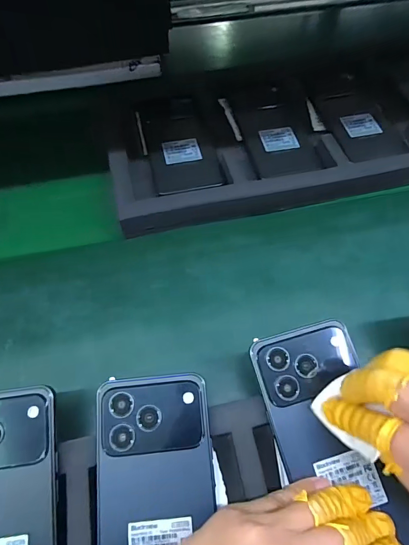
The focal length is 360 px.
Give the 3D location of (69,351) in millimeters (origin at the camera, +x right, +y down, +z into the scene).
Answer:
(-119, 69, 318)

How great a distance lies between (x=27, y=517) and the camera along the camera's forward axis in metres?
0.23

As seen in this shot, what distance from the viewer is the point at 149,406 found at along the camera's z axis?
250 millimetres

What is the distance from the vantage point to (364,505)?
0.754ft

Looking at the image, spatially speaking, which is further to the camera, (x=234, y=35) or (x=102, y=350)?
(x=234, y=35)

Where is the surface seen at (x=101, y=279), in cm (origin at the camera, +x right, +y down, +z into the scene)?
(-10.1, 0.7, 35.4)

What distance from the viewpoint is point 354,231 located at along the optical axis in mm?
367

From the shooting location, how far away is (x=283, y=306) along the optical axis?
0.33 meters

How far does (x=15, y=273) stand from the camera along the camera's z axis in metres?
0.36

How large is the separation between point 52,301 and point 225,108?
313 millimetres

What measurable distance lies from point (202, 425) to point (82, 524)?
100mm

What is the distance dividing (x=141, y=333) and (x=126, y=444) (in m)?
0.10

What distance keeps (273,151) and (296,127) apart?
0.193 feet

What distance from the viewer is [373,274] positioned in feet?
1.14

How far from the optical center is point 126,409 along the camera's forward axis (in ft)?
0.81

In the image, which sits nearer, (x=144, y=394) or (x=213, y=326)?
(x=144, y=394)

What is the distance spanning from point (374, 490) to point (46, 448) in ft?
0.72

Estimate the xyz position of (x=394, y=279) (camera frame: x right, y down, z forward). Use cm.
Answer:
(18.2, 0.7, 34.6)

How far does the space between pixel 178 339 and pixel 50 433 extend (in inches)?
4.82

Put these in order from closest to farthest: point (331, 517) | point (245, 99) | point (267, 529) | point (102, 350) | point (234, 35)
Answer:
point (267, 529) < point (331, 517) < point (102, 350) < point (245, 99) < point (234, 35)

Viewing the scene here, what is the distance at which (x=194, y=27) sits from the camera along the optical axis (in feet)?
1.76

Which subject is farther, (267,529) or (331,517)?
(331,517)

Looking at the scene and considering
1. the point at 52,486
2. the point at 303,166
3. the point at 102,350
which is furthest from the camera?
the point at 303,166
